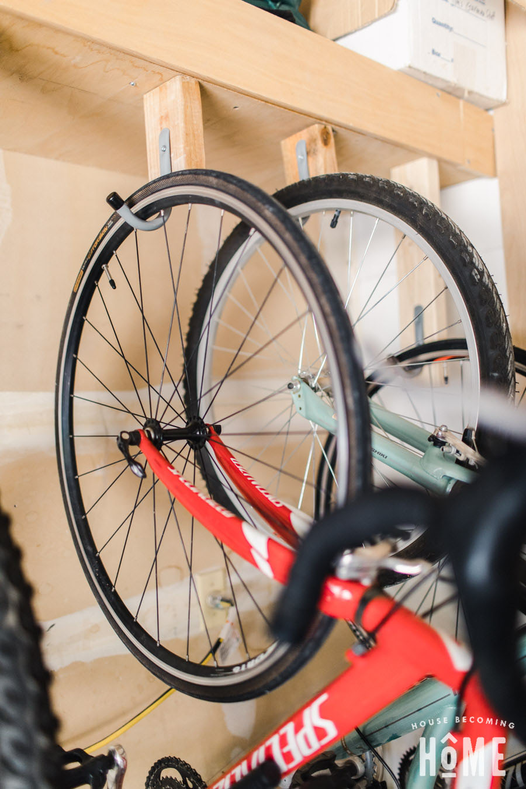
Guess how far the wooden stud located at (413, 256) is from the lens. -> 1.40 metres.
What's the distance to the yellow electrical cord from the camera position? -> 1.16 metres.
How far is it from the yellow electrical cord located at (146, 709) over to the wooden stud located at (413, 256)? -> 0.82 metres.
